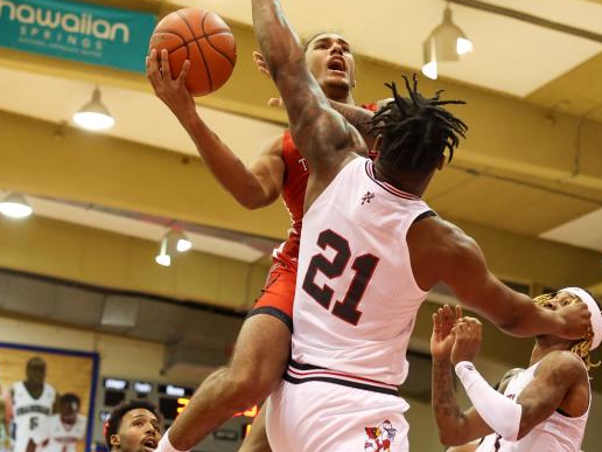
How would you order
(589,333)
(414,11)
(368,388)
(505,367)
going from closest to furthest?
(368,388) < (589,333) < (414,11) < (505,367)

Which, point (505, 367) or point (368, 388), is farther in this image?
point (505, 367)

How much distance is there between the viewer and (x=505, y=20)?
1460 centimetres

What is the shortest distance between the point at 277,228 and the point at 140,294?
900 cm

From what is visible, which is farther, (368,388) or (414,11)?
(414,11)

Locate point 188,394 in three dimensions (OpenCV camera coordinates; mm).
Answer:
(-2571, 3838, 30639)

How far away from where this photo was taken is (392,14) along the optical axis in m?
14.7

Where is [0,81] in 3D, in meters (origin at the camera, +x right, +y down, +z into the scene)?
(-4.15, -1.99, 18.70)

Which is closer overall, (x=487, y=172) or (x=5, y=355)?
(x=487, y=172)

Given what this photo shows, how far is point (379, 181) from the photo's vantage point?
15.9 ft

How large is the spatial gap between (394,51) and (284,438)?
36.5 feet

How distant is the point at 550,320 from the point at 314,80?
1287 mm

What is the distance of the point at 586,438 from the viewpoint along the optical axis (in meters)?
29.0

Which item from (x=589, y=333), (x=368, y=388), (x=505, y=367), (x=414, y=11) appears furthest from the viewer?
(x=505, y=367)

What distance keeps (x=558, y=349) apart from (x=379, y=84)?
9.56 metres

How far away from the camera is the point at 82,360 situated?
30.0m

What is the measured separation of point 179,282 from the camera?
1030 inches

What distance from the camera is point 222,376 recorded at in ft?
16.1

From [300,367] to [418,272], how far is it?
54cm

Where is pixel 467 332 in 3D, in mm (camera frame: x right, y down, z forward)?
(682, 436, 5493)

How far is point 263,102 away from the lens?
15.4m

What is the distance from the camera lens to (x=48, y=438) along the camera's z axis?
28888 millimetres

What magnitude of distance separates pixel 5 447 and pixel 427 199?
12.8 m
